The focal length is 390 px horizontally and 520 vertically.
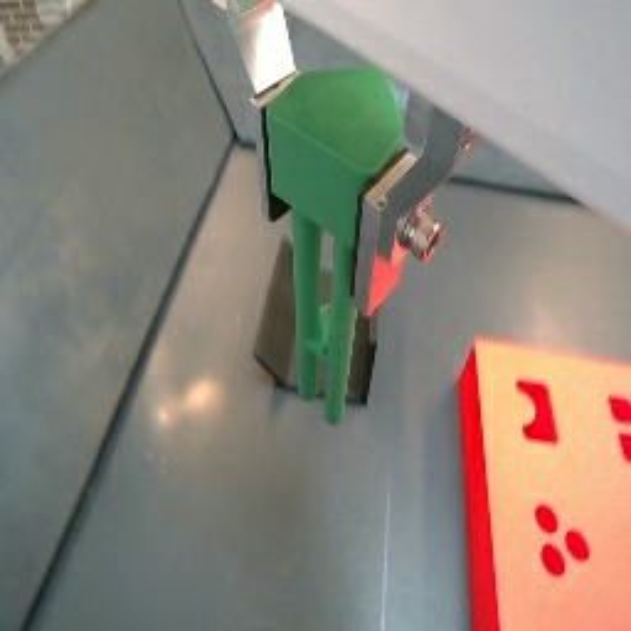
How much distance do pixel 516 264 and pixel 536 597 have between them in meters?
0.292

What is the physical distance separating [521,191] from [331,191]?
48.2 centimetres

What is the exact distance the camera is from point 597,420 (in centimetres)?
29.7

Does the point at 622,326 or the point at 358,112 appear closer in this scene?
the point at 358,112

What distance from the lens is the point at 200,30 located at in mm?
533

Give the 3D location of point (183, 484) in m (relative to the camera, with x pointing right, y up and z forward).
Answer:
(-0.105, -0.107, 0.323)

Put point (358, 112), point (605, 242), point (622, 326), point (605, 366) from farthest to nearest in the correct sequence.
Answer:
1. point (605, 242)
2. point (622, 326)
3. point (605, 366)
4. point (358, 112)

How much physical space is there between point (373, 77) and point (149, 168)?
369mm

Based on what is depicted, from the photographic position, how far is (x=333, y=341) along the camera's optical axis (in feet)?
0.597

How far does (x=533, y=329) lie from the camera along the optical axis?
403 millimetres

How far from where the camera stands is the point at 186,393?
0.365m

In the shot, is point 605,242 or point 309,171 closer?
point 309,171

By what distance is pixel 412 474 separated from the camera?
0.327 meters

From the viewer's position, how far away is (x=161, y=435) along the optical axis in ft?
1.131

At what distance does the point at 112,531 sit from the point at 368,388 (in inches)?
8.98

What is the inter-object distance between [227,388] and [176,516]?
0.096m

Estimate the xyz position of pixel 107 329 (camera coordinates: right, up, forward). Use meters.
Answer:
(-0.189, -0.010, 0.359)

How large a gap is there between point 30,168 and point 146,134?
138mm

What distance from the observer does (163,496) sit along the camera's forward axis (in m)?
0.318

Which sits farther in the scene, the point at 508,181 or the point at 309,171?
the point at 508,181

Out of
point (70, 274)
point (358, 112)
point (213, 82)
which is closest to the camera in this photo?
point (358, 112)

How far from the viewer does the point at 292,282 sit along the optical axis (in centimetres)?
40.6

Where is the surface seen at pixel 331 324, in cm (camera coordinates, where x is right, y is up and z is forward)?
(1.1, -0.3, 17.7)
